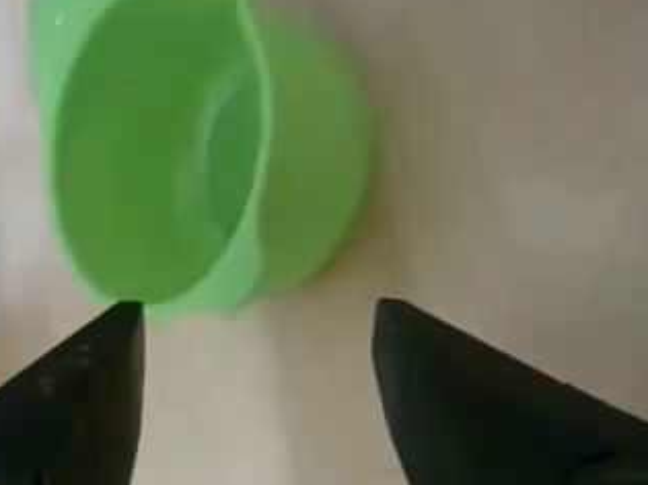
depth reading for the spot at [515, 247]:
152 mm.
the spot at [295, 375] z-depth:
187 mm.
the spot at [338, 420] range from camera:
178 mm.
